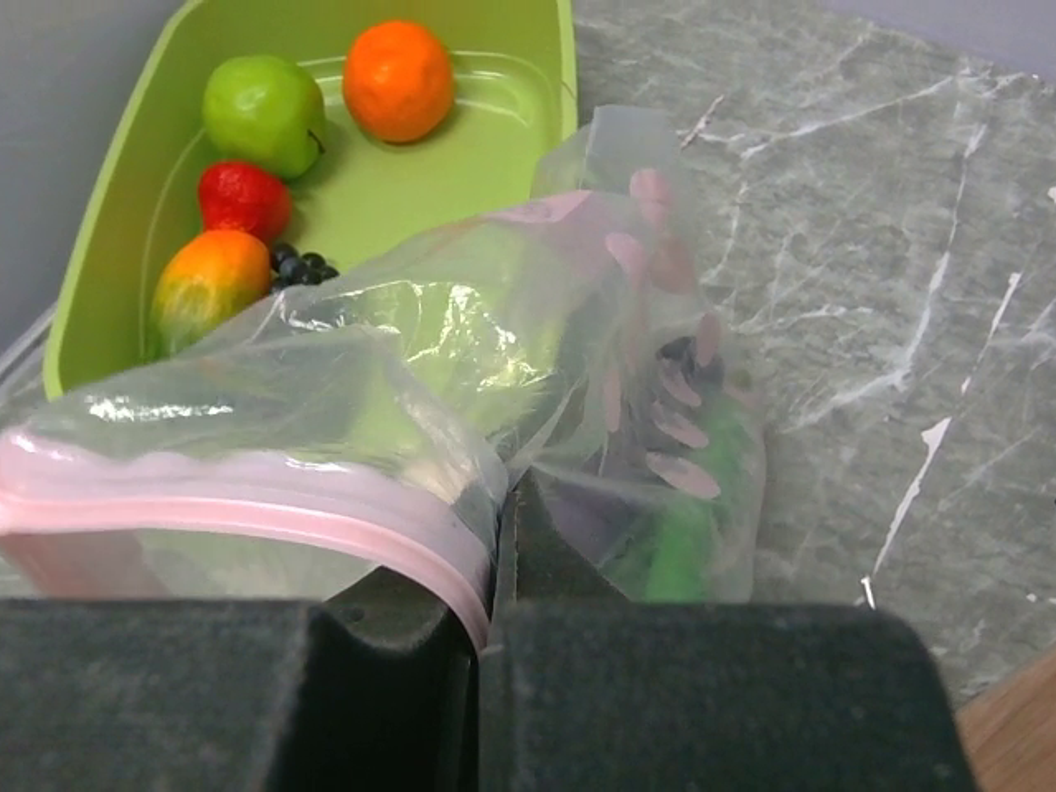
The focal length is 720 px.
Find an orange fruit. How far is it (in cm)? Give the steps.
Position in the image: (395, 86)
Opposite edges: (342, 82), (452, 82)
Span in the image = 452 - 342 = 110 px
True span: about 7.5 cm
Distance = focal length * true span / span in the image = 720 * 7.5 / 110 = 49.1 cm
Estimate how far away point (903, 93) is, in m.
0.493
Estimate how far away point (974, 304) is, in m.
0.422
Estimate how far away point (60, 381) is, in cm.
37.0
